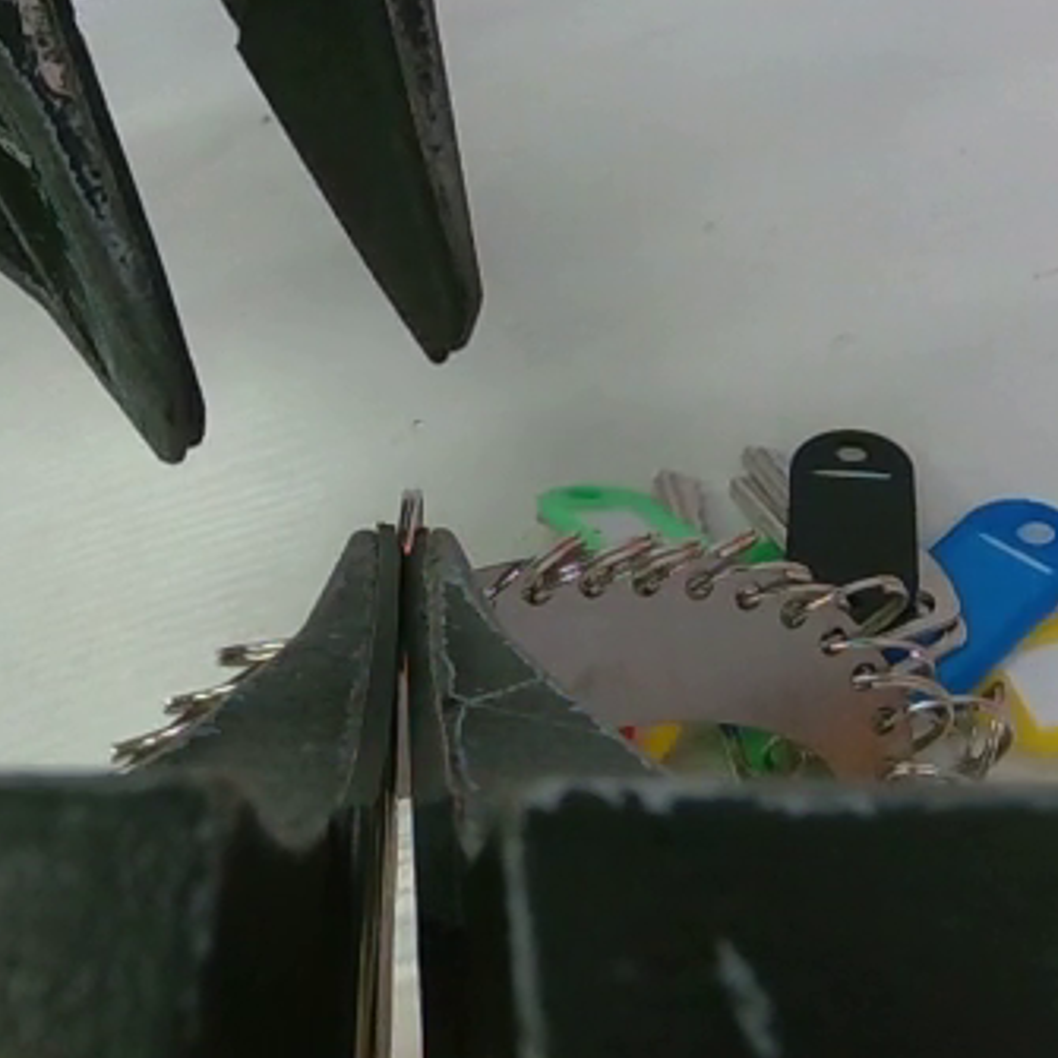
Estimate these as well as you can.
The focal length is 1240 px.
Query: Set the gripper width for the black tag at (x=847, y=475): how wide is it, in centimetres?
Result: About 2.1 cm.
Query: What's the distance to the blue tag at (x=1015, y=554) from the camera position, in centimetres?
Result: About 21.3 cm.
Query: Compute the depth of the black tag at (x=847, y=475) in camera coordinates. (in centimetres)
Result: About 23.0 cm.
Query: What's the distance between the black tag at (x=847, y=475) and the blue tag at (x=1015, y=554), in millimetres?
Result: About 32 mm.
